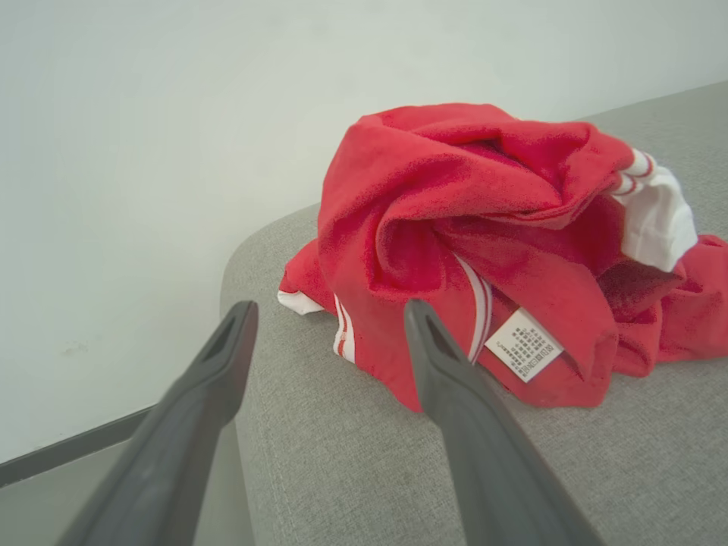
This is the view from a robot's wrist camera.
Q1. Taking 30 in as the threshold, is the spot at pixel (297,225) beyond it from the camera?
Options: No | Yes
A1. No

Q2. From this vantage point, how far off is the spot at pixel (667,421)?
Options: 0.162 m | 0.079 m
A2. 0.162 m

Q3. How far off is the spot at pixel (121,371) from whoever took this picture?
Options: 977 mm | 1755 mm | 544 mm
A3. 544 mm

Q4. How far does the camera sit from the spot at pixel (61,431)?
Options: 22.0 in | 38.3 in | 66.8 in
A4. 22.0 in

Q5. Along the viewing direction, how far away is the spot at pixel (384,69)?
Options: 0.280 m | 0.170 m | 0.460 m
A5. 0.460 m

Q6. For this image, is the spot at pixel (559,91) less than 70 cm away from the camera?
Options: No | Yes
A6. Yes

